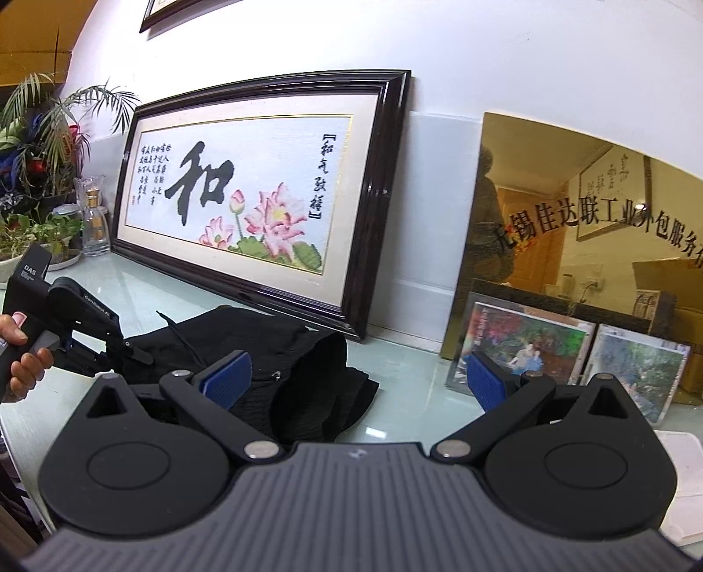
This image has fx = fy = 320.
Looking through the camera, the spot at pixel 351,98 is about 0.527 m away.
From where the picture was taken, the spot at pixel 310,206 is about 0.572 m away.
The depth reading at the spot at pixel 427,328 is 0.591 m.
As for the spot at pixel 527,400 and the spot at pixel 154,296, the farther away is the spot at pixel 154,296.
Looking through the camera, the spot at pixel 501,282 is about 0.474 m away.
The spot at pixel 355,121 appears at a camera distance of 0.529 m.
